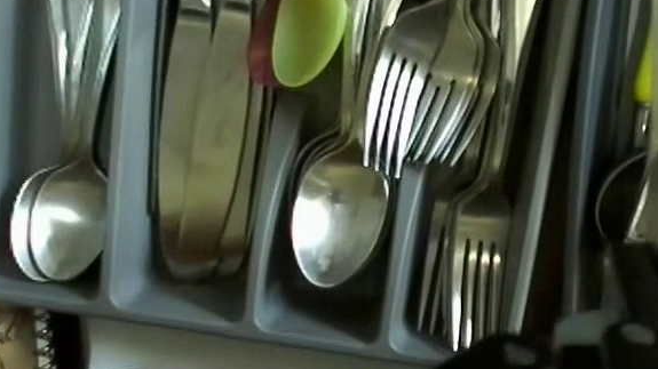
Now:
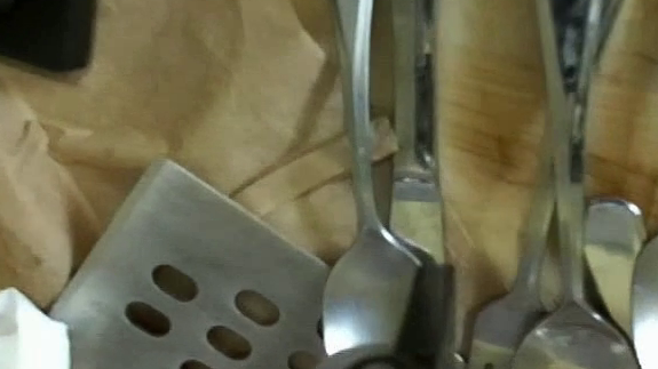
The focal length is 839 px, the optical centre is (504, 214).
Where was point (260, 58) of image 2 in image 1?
out of view
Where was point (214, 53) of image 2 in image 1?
out of view
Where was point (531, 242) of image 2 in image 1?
out of view
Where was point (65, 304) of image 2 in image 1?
out of view
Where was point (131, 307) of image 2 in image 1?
out of view
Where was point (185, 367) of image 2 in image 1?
out of view
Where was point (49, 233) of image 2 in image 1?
out of view
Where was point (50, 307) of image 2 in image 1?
out of view
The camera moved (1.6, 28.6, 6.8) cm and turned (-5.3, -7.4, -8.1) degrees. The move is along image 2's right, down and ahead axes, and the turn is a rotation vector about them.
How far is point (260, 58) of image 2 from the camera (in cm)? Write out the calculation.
In image 1: out of view, so can't triangulate
Estimated depth ≈ 24.1 cm
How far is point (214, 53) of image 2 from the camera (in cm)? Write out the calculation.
In image 1: out of view, so can't triangulate
Estimated depth ≈ 24.4 cm
